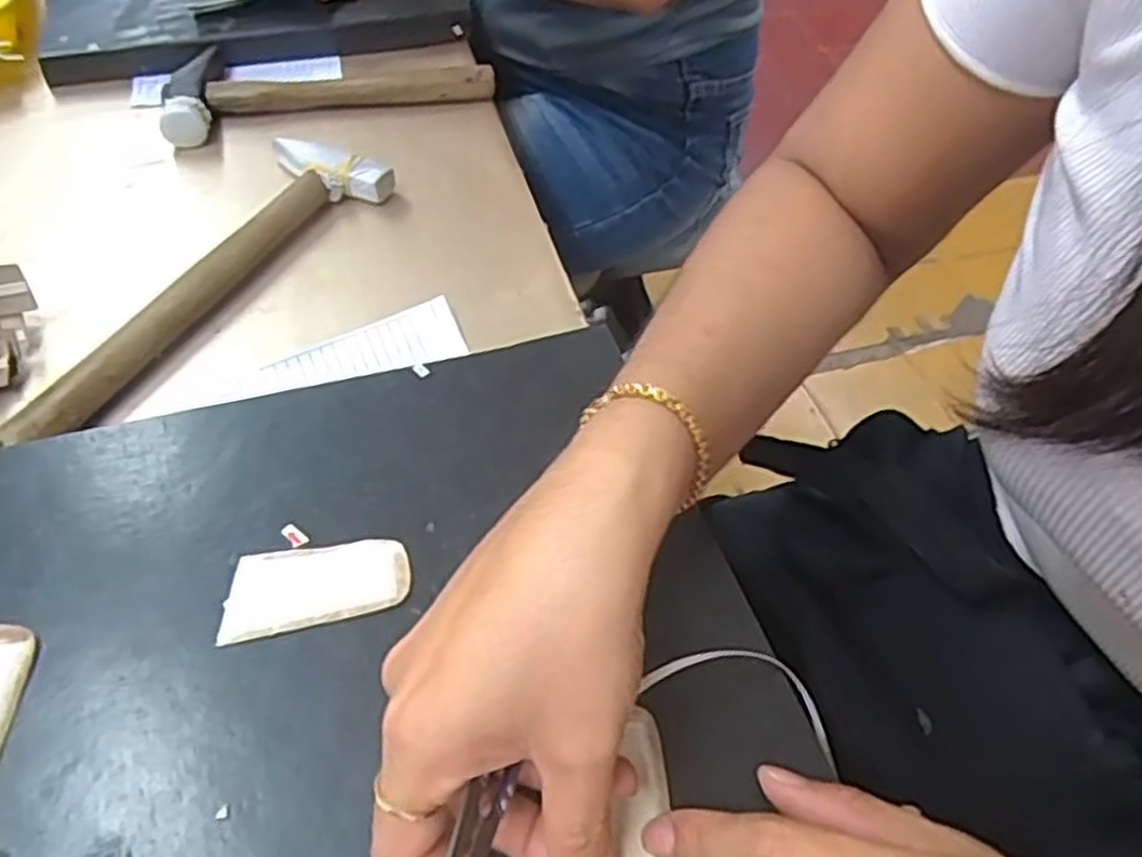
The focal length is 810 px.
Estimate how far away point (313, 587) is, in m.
0.308
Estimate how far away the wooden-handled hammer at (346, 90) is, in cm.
56.3
